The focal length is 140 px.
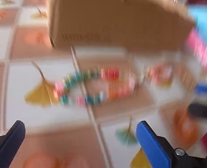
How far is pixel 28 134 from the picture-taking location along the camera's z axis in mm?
111

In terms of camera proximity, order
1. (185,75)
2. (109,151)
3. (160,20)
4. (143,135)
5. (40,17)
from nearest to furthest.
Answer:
1. (143,135)
2. (109,151)
3. (160,20)
4. (40,17)
5. (185,75)

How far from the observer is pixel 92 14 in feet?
0.542

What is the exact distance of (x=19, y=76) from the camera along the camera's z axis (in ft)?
0.475

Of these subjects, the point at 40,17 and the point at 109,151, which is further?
the point at 40,17

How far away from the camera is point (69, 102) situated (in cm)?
14.9

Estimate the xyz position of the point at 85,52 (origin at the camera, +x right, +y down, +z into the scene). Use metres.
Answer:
(-0.027, -0.050, 0.210)

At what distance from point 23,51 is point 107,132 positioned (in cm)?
15.8

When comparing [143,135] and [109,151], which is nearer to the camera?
[143,135]

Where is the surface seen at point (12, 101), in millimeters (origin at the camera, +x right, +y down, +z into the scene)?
(-97, 19, 124)

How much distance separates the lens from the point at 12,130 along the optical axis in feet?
0.260

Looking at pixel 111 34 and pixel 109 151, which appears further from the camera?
pixel 111 34

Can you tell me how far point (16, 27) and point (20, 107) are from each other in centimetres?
16.4

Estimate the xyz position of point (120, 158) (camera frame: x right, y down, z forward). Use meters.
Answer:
(0.021, 0.078, 0.129)

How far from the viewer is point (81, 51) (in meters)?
0.209

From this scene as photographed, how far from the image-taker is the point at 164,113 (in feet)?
0.617

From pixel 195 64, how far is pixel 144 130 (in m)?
0.358

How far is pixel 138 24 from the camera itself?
0.203 metres

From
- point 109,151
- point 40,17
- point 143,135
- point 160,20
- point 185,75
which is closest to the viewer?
point 143,135

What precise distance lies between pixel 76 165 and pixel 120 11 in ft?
0.635

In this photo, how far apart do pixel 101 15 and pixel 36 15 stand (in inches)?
6.54

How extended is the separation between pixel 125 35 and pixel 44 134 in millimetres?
187

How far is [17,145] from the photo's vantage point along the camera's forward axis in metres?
0.081
